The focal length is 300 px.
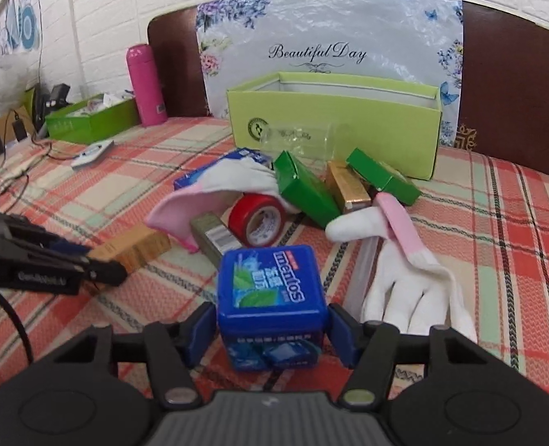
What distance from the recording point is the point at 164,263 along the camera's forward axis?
9.88 inches

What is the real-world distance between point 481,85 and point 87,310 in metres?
0.566

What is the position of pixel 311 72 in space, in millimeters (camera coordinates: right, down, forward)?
(64, -255, 470)

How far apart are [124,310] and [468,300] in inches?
10.48

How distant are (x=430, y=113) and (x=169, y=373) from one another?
12.94 inches

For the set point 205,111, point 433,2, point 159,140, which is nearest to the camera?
point 433,2

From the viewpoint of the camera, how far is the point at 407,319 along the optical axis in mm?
178

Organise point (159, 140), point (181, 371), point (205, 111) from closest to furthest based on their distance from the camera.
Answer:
point (181, 371) → point (159, 140) → point (205, 111)

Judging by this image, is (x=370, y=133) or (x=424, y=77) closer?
(x=370, y=133)

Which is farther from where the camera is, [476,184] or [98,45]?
[98,45]

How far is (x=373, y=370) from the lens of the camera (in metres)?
0.066

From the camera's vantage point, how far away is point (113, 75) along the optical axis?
2.339ft

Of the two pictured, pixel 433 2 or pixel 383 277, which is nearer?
pixel 383 277

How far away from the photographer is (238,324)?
0.377ft

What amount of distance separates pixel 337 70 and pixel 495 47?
0.268 metres

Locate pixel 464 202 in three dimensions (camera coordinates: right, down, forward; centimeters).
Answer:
(21.5, -2.5, 29.5)

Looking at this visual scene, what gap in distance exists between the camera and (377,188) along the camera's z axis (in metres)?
0.266

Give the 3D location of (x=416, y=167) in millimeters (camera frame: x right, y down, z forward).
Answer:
(167, -66, 325)

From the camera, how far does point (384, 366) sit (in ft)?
0.220

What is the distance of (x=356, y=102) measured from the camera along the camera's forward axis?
314 millimetres

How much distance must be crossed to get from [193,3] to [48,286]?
618 millimetres

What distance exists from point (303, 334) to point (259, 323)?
19 mm

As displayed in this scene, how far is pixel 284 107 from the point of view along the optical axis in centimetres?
36.3
